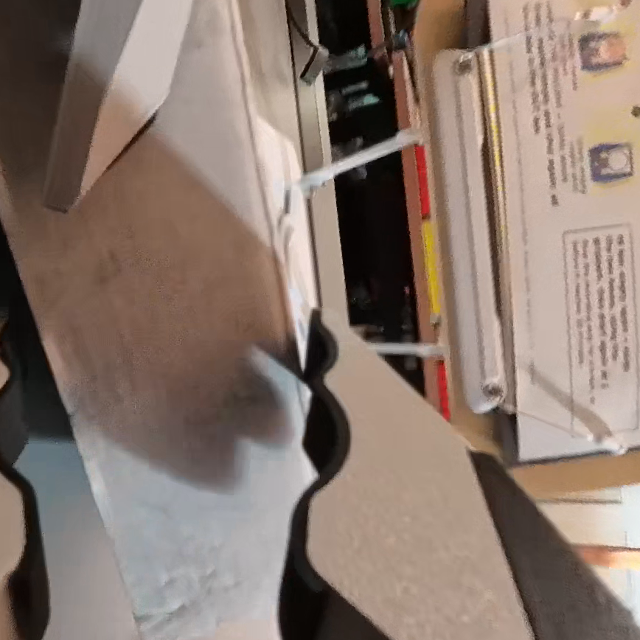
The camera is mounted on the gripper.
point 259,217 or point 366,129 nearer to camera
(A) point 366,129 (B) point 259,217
(B)

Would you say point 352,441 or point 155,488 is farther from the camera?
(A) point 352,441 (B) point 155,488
(B)

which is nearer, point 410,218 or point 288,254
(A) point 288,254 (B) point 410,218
(A)

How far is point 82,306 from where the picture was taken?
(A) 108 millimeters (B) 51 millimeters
(A)

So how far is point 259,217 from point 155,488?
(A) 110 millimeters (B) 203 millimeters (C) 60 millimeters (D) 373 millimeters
(C)

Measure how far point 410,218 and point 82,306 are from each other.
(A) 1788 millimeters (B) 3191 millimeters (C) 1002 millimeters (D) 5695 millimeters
(A)

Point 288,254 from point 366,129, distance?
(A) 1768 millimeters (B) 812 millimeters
(A)

